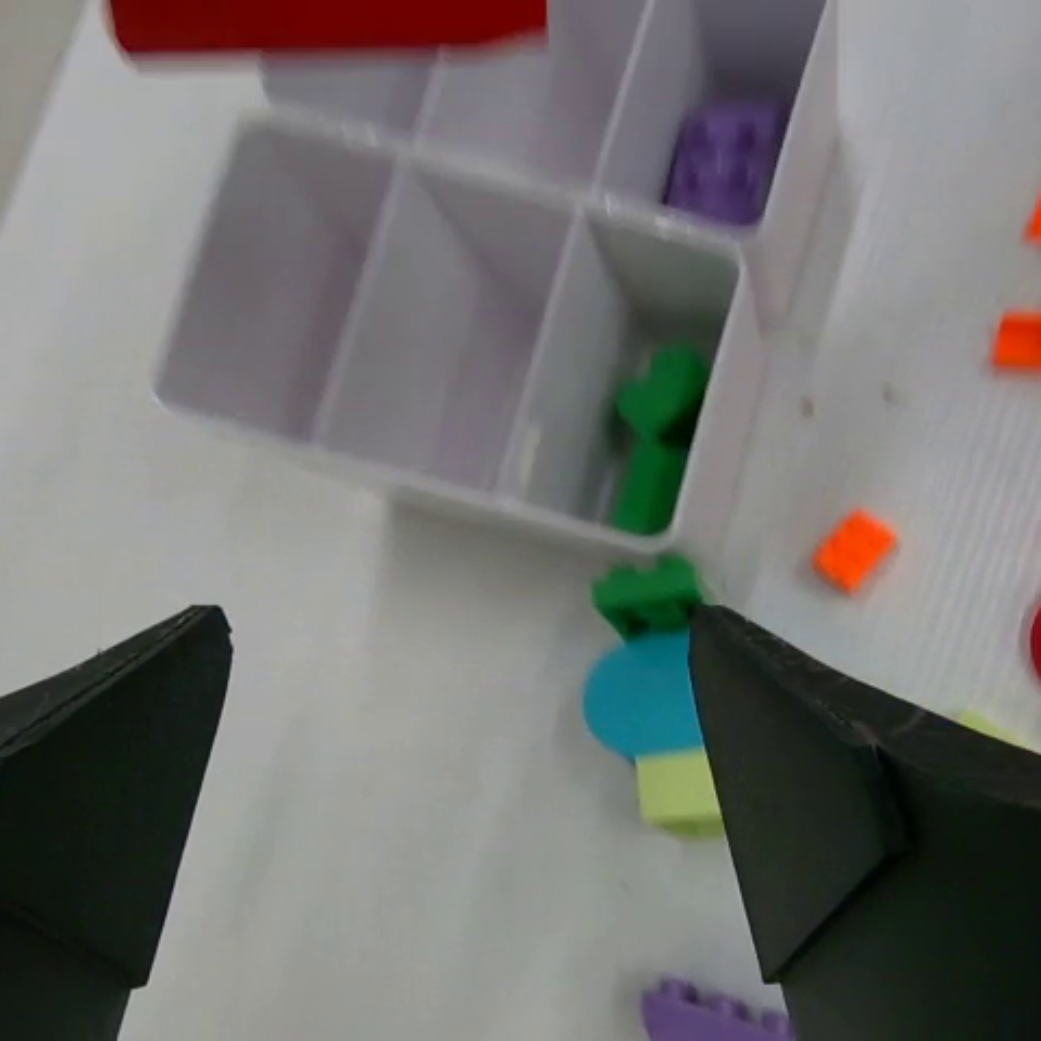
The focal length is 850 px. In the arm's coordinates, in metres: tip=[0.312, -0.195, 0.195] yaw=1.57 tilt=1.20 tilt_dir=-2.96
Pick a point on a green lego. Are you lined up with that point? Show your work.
Green lego: at (653, 434)
Going straight down, the gripper lands at: (648, 688)
Gap right in the picture ≈ 0.007 m
Gap up in the picture ≈ 0.085 m
Picture right, in the arm's axes = (cos(yaw), sin(yaw)) = (cos(1.57), sin(1.57)) = (0.001, 1.000)
Picture up, in the arm's axes = (-sin(yaw), cos(yaw)) = (-1.000, 0.001)
Move = gap right × picture right + gap up × picture up = 0.007 × (0.001, 1.000) + 0.085 × (-1.000, 0.001) = (-0.085, 0.007) m
New position = tip + move = (0.312, -0.195) + (-0.085, 0.007) = (0.227, -0.188) m
Length of the move = √((-0.085)² + 0.007²) = 0.085 m
Lined up (within 0.02 m)? 0.085 ≥ 0.02, so no
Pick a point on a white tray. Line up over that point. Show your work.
White tray: at (437, 495)
Going straight down, the gripper lands at: (648, 688)
Gap right in the picture ≈ -0.049 m
Gap up in the picture ≈ 0.056 m
Picture right, in the arm's axes = (cos(yaw), sin(yaw)) = (cos(1.57), sin(1.57)) = (0.001, 1.000)
Picture up, in the arm's axes = (-sin(yaw), cos(yaw)) = (-1.000, 0.001)
Move = gap right × picture right + gap up × picture up = -0.049 × (0.001, 1.000) + 0.056 × (-1.000, 0.001) = (-0.056, -0.049) m
New position = tip + move = (0.312, -0.195) + (-0.056, -0.049) = (0.256, -0.244) m
Length of the move = √((-0.056)² + (-0.049)²) = 0.074 m
Lined up already (within 0.02 m)? 0.074 ≥ 0.02, so no
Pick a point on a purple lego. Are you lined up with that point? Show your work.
Purple lego: at (729, 157)
Going straight down, the gripper lands at: (648, 688)
Gap right in the picture ≈ 0.042 m
Gap up in the picture ≈ 0.176 m
Picture right, in the arm's axes = (cos(yaw), sin(yaw)) = (cos(1.57), sin(1.57)) = (0.001, 1.000)
Picture up, in the arm's axes = (-sin(yaw), cos(yaw)) = (-1.000, 0.001)
Move = gap right × picture right + gap up × picture up = 0.042 × (0.001, 1.000) + 0.176 × (-1.000, 0.001) = (-0.176, 0.042) m
New position = tip + move = (0.312, -0.195) + (-0.176, 0.042) = (0.136, -0.153) m
Length of the move = √((-0.176)² + 0.042²) = 0.181 m
Lined up (within 0.02 m)? 0.181 ≥ 0.02, so no
